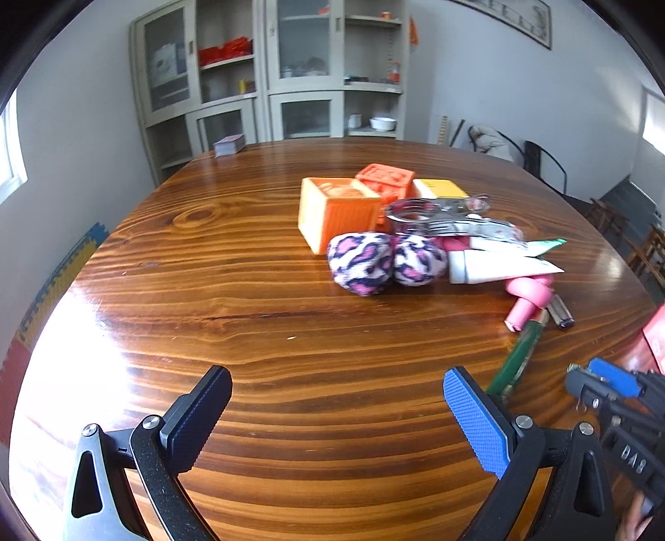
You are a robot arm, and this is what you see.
Operator: How far would I have to move to get from the orange open box at 336,212 to the spot at 287,373 in a straight line?
Robot: Estimated: 12.8cm.
Operator: Range to the orange open box at 336,212?
Robot: Depth: 19.9cm.
Operator: Guess how far the white tube at 498,266 is from the lens.
Robot: Depth: 17.4cm.
Operator: Which is farther out, the spot at 498,410 or the spot at 469,364?
Robot: the spot at 469,364
Operator: Estimate how far from the lens the spot at 447,476 is.
Robot: Close to 9.9cm.
Operator: what depth is the spot at 526,324 at
Robot: Depth: 15.3cm.
Operator: the spot at 271,322 or the spot at 475,122 nearer to camera
Robot: The spot at 271,322 is closer to the camera.
Operator: How far apart are the white tube at 498,266 and the spot at 475,122 in real space, point to point?
Robot: ~217.3cm
